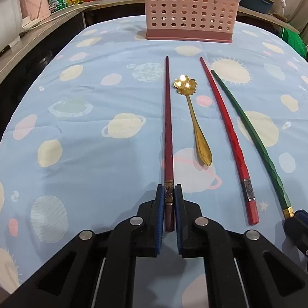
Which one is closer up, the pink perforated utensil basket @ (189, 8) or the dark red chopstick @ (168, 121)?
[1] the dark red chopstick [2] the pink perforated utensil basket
1
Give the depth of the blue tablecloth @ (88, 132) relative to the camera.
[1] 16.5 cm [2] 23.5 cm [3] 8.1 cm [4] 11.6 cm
1
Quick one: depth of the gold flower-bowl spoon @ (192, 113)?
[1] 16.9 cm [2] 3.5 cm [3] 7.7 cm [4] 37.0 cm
1
